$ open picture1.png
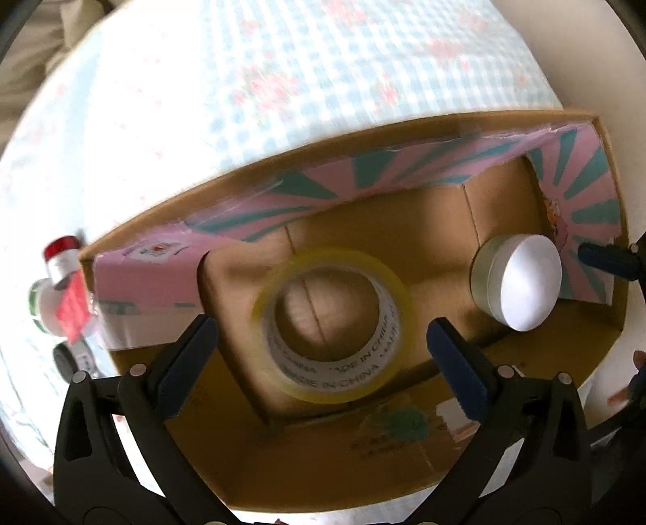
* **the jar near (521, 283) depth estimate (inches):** 5
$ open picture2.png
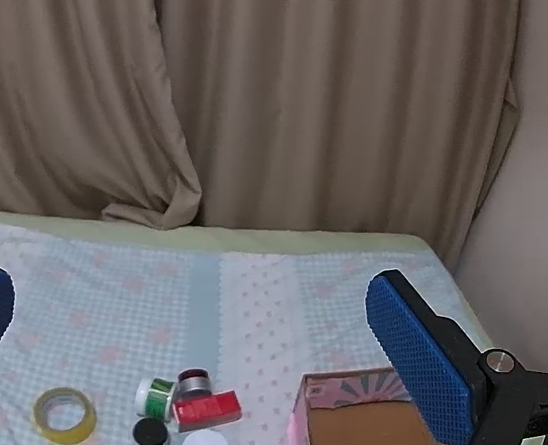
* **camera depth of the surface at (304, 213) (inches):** 46
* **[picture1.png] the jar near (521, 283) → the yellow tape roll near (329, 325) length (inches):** 5
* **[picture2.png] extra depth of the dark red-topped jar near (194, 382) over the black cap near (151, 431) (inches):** 4
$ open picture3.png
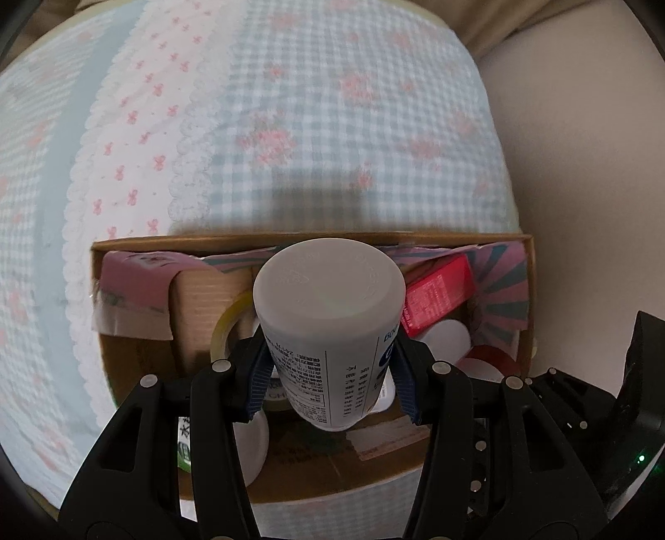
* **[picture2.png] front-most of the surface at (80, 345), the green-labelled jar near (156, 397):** green-labelled jar near (156, 397)
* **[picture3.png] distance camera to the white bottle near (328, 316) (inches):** 3
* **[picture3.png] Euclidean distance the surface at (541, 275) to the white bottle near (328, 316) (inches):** 23
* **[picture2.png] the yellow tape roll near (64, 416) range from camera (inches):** 24
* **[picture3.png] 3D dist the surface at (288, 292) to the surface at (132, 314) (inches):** 4
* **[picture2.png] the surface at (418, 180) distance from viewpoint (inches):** 45
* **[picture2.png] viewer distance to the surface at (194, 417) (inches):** 25
